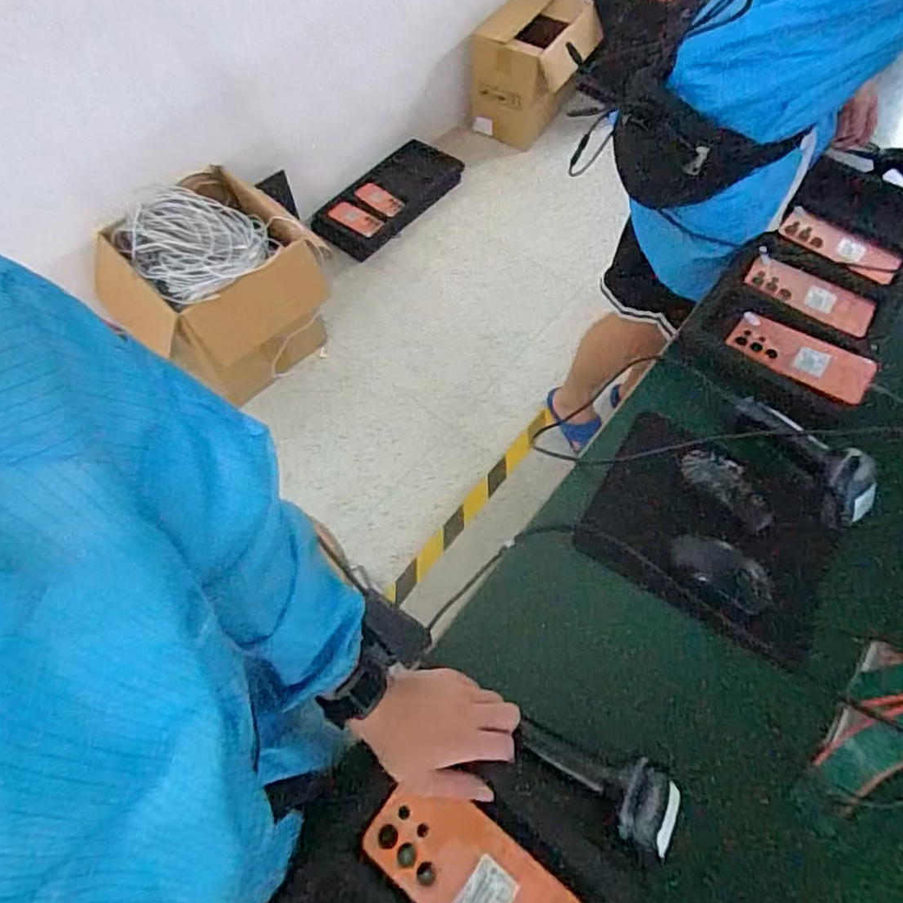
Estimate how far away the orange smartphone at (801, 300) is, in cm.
86.3
